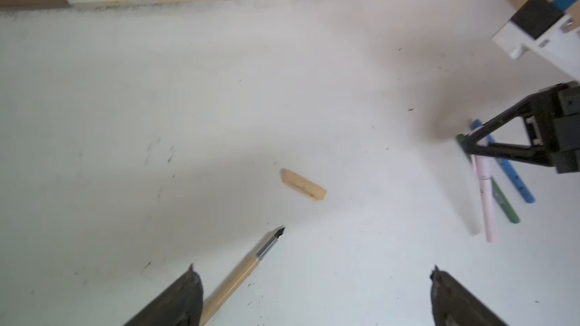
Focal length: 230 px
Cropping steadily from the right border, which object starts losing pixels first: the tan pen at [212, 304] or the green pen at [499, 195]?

the green pen

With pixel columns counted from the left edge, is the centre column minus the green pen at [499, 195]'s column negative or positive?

negative

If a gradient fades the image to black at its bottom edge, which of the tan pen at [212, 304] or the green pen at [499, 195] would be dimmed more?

the tan pen

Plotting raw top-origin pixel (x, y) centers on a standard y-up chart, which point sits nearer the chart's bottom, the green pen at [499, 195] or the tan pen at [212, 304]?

the green pen

